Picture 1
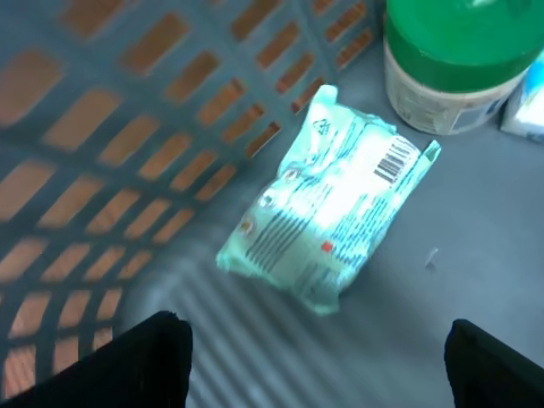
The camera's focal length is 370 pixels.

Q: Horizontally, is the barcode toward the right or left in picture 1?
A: right
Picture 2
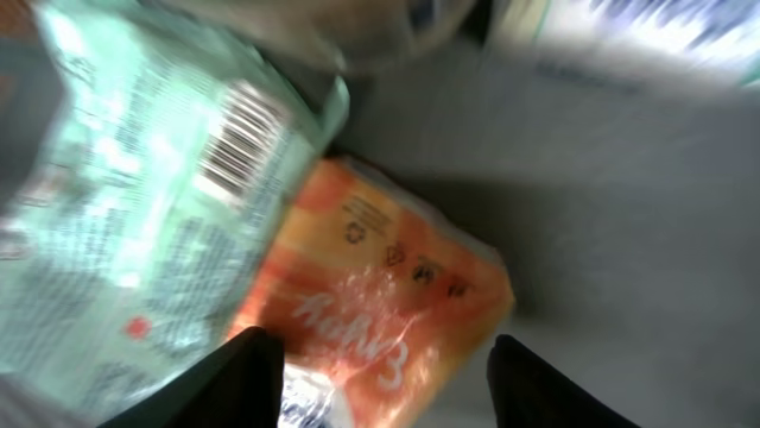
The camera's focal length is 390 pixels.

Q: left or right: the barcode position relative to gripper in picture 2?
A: left
